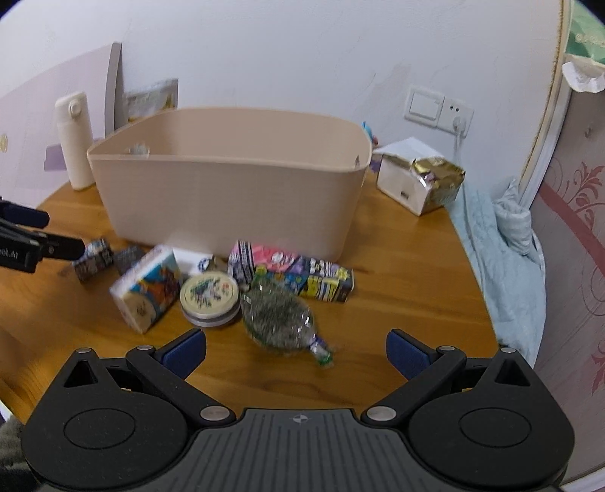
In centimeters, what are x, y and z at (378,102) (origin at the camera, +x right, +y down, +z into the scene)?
(18.7, -39.1, 57.5)

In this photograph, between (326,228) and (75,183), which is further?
(75,183)

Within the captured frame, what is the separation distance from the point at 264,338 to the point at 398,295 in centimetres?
14.9

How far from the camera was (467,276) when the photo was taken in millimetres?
313

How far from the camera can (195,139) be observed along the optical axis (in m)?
0.382

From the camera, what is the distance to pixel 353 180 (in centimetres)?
21.1

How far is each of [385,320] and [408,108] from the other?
56.2 centimetres

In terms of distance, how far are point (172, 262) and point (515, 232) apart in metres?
0.613

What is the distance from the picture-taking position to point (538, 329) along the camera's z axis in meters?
0.386

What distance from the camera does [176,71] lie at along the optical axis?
565 millimetres

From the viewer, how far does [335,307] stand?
261 mm

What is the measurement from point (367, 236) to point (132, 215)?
27.8 cm

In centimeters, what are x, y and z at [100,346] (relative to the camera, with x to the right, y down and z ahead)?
(-17.8, 7.2, 19.7)

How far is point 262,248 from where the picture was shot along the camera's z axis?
258mm

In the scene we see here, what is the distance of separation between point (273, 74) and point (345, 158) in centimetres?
39.7

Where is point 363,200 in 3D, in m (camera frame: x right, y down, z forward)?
(0.098, -0.101, 0.419)

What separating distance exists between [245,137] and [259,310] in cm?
27.9

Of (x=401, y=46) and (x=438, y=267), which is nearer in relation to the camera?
(x=438, y=267)

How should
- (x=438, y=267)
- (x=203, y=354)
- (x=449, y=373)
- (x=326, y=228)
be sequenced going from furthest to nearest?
(x=438, y=267), (x=326, y=228), (x=203, y=354), (x=449, y=373)

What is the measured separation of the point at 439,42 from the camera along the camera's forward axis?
437mm

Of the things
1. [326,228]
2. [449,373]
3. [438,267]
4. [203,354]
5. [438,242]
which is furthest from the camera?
[438,242]

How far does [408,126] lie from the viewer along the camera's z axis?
601mm

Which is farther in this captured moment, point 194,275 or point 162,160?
point 194,275
